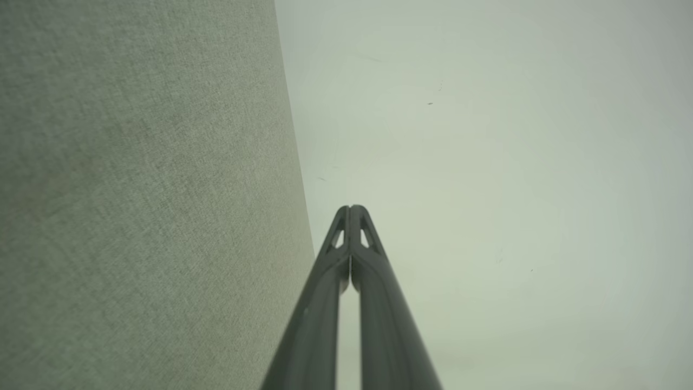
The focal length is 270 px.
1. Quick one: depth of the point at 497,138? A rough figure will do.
42 centimeters
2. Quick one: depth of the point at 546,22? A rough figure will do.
35 centimeters
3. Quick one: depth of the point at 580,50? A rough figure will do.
37 centimeters
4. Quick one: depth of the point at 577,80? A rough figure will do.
38 centimeters
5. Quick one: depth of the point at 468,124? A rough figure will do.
41 centimeters
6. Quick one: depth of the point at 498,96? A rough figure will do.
40 centimeters
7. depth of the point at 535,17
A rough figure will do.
35 centimeters
